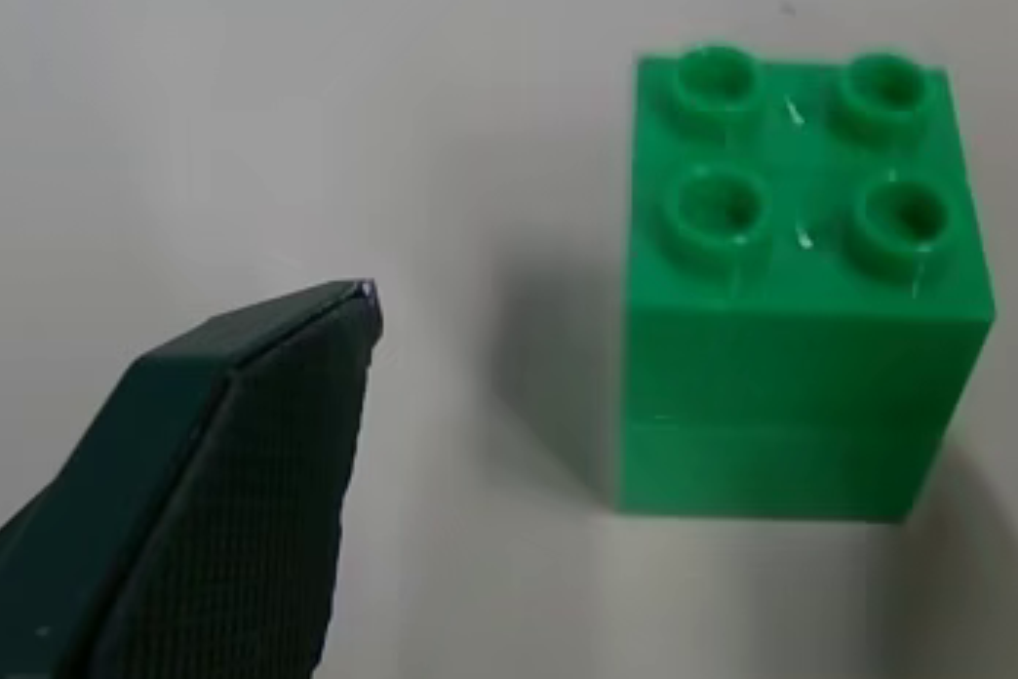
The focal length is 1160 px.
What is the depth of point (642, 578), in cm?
12.1
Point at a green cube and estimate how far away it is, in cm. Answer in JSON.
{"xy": [802, 264], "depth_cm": 10.2}
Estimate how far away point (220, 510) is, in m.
0.07
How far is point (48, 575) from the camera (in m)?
0.06
